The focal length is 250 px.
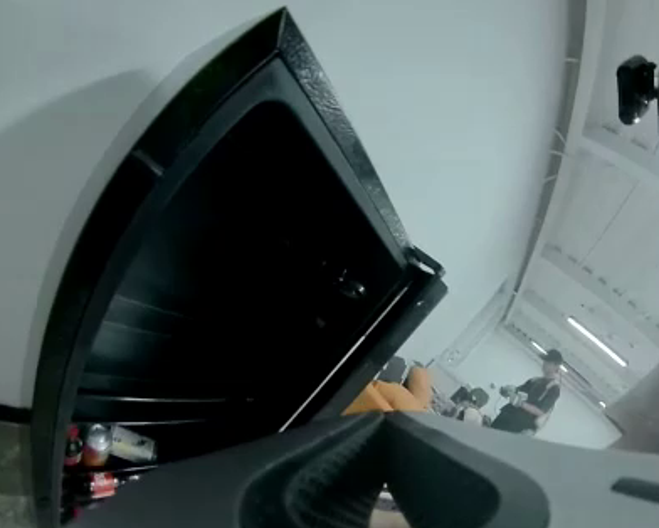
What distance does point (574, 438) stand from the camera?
9.383ft

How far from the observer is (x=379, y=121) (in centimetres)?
64.4

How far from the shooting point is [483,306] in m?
2.83

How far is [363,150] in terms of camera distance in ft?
0.65

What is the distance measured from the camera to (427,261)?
37.3cm

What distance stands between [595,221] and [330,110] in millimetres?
2749

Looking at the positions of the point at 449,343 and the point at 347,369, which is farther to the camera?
the point at 449,343

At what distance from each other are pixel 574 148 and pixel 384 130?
1.64 metres

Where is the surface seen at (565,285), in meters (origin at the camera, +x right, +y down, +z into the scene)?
(3.025, 0.201, 2.403)

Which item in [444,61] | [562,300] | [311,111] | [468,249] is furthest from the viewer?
[562,300]

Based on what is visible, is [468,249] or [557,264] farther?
[557,264]

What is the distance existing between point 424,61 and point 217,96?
73.1cm

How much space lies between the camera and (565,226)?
1.92 meters

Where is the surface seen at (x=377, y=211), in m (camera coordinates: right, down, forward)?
(0.047, -0.055, 0.254)

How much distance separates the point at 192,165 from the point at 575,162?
2448 millimetres

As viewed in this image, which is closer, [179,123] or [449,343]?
[179,123]

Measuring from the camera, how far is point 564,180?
4.745ft

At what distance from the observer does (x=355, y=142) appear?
7.48 inches

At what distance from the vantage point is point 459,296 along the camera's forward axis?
6.388 feet

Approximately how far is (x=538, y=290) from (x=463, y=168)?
3.52m

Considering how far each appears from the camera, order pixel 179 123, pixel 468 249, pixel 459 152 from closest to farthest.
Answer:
pixel 179 123 < pixel 459 152 < pixel 468 249

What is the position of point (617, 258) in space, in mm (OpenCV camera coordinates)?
(2724, -151, 1493)

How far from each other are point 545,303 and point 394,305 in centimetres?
446.3
